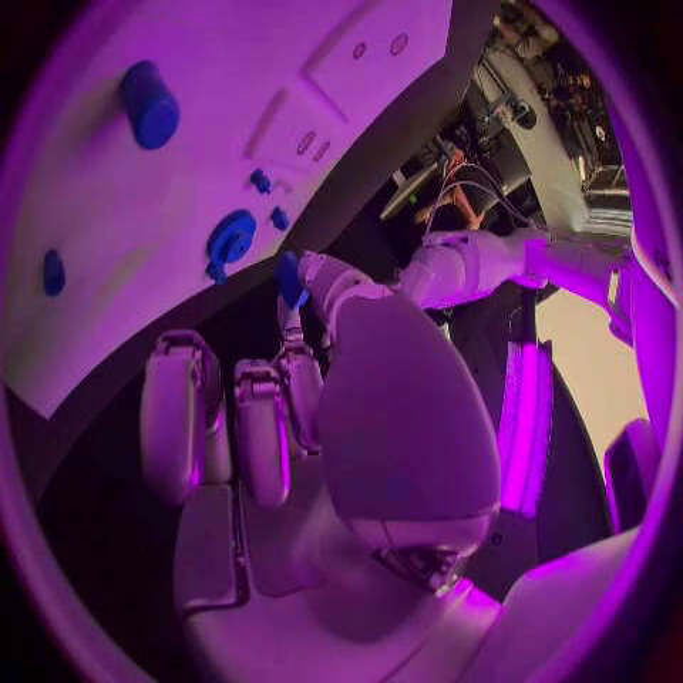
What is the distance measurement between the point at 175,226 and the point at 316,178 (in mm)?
196

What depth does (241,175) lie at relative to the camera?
13.2 centimetres

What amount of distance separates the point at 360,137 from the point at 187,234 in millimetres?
243

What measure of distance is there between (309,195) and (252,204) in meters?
0.117

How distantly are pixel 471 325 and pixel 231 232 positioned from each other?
8.758 feet

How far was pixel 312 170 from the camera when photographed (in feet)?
0.670

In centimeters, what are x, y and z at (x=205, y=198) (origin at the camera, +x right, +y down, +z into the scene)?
(-10.5, -9.3, 11.9)

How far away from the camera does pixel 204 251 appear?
0.169 metres

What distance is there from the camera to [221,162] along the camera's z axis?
0.104 m

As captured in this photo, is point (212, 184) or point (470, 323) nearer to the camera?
point (212, 184)

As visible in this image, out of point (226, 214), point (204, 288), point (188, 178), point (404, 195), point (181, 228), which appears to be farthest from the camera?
point (404, 195)

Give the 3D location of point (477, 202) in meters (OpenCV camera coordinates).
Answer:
(0.951, -0.750, 0.964)

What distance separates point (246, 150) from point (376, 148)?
0.268 metres

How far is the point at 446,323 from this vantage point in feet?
8.454

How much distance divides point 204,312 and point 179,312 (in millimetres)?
75

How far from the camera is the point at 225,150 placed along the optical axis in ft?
0.318

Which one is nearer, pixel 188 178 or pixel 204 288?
pixel 188 178

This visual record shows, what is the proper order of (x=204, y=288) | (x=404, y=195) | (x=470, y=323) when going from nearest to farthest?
(x=204, y=288), (x=404, y=195), (x=470, y=323)

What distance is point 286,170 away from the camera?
174 mm

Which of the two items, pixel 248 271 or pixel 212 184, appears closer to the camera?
pixel 212 184

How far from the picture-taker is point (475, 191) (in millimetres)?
942

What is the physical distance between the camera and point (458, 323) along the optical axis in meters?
2.346

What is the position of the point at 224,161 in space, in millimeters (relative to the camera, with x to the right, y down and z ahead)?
(-82, -107, 105)
